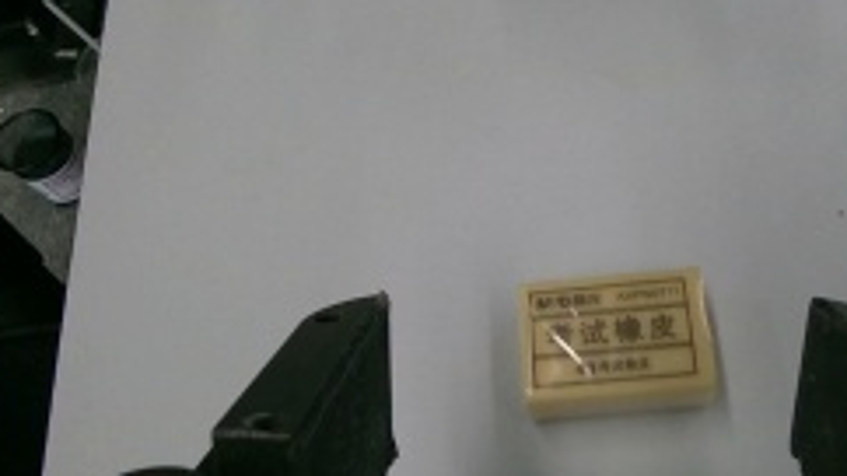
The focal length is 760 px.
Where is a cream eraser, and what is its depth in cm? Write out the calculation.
Location: (617, 330)
Opposite edges: (523, 352), (707, 334)
Size in pixels = √((707 − 523)² + (352 − 334)²) = 185 px
True size ≈ 3.2 cm
Depth = focal length × true size ÷ size in pixels = 760 × 3.2 ÷ 185 = 13.1 cm
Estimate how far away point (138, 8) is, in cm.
19.4
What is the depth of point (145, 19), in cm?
19.3
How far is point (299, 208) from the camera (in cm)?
16.5
